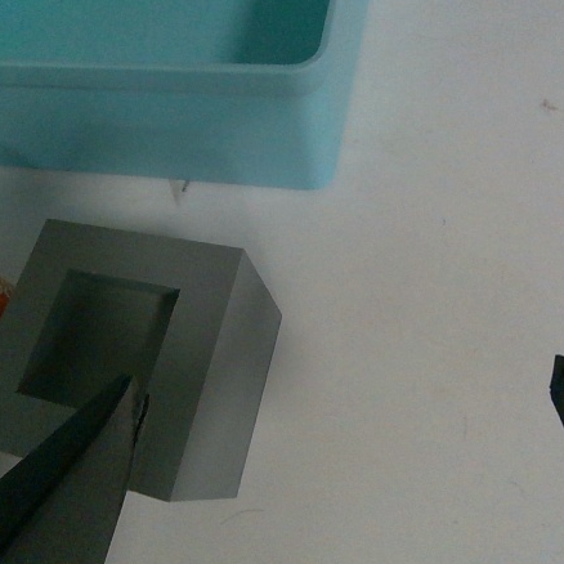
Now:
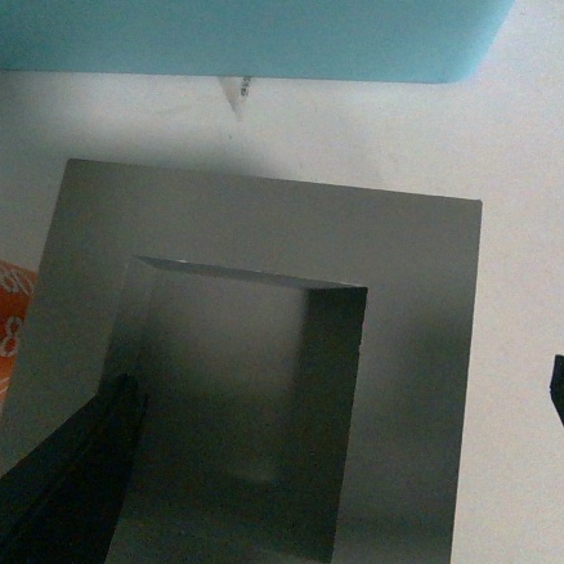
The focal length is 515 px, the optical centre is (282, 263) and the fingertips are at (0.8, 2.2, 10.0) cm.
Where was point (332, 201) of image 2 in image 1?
[173, 246]
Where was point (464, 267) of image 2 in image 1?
[226, 281]
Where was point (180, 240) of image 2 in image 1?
[94, 262]
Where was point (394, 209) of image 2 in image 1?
[200, 251]
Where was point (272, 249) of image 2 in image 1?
[139, 269]
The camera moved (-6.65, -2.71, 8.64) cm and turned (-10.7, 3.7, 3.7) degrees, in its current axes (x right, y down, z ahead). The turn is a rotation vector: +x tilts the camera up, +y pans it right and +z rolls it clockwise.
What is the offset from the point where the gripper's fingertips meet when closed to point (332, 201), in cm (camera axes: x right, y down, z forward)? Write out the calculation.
In image 1: (173, 246)
Lens distortion: small
Without the rotation = (173, 246) rotated by (10.7, -3.7, -3.7) degrees = (131, 155)
Parallax in x = 131 - 332 = -201 px
Pixels from centre = 131 - 282 = -151 px
Depth = (focal length * move right - pixels from centre * move ahead) / parallax = (515 * (-6.65) - (-151) * 8.64) / (-201) = (-3424.75 - (-1304.64)) / (-201) = -2120.11 / (-201) = 10.5 cm
Right of the camera = (x - centre x) * depth / focal length = (332 - 282) * 10.5 / 515 = 1.0 cm
Down from the camera = (y - centre y) * depth / focal length = (201 - 263) * 10.5 / 515 = -1.3 cm
Offset = (right, down, depth) - fingertips = (1.0, -1.3, 10.5) - (0.8, 2.2, 10.0) = (0.2, -3.5, 0.5) cm
Is that point where the fingertips would close? no
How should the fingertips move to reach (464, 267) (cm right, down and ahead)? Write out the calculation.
In image 1: (226, 281)
Lens distortion: small
Without the rotation = (226, 281) rotated by (10.7, -3.7, -3.7) degrees = (189, 189)
Parallax in x = 189 - 464 = -275 px
Pixels from centre = 189 - 282 = -93 px
Depth = (focal length * move right - pixels from centre * move ahead) / parallax = (515 * (-6.65) - (-93) * 8.64) / (-275) = (-3424.75 - (-803.52)) / (-275) = -2621.23 / (-275) = 9.5 cm
Right of the camera = (x - centre x) * depth / focal length = (464 - 282) * 9.5 / 515 = 3.4 cm
Down from the camera = (y - centre y) * depth / focal length = (267 - 263) * 9.5 / 515 = 0.1 cm
Offset = (right, down, depth) - fingertips = (3.4, 0.1, 9.5) - (0.8, 2.2, 10.0) = (2.6, -2.1, -0.5) cm
Is that point where the fingertips would close? no
